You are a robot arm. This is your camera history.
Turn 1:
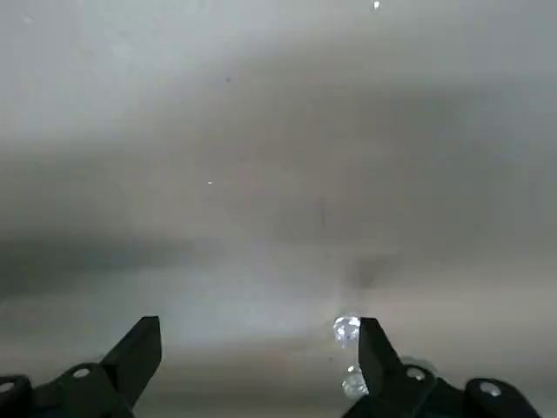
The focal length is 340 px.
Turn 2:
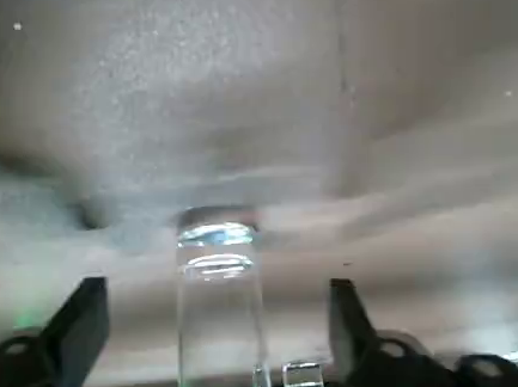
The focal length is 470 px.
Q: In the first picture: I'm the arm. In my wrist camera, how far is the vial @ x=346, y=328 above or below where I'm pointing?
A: 9.4 cm down.
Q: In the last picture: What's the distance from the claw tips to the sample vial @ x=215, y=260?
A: Approximately 1.7 cm.
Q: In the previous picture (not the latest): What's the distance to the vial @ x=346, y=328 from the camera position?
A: Approximately 35.2 cm.
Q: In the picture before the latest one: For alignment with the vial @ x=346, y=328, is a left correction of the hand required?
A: No.
